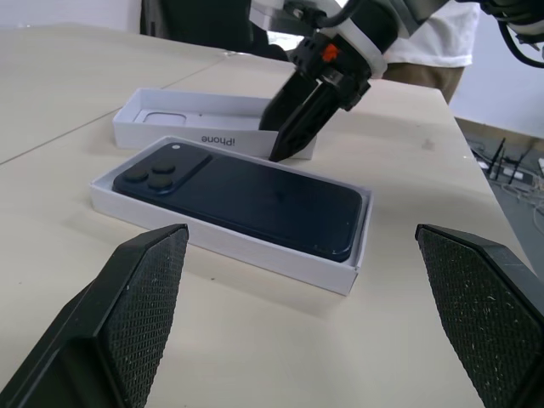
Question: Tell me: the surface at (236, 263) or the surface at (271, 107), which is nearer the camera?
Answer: surface at (236, 263)

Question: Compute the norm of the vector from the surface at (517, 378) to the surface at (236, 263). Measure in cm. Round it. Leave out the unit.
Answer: 15

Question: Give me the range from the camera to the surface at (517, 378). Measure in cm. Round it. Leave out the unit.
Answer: 6

